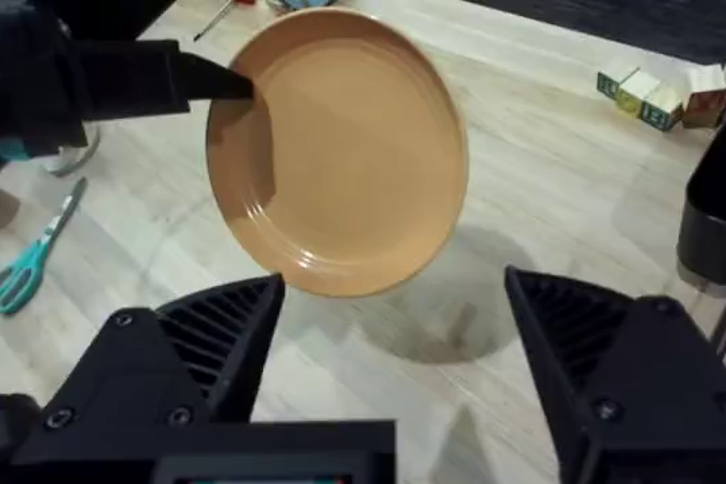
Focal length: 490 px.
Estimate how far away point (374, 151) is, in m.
0.313
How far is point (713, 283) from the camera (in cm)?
43.4
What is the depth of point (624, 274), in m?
0.459
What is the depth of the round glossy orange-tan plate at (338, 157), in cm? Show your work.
Real span ≈ 17.3 cm
Opposite edges: (271, 25), (399, 280)
Apparent span = √((399 - 271)² + (280 - 25)²) = 285 px
Distance = focal length × real span / apparent span = 490 × 17.3 / 285 = 29.7 cm
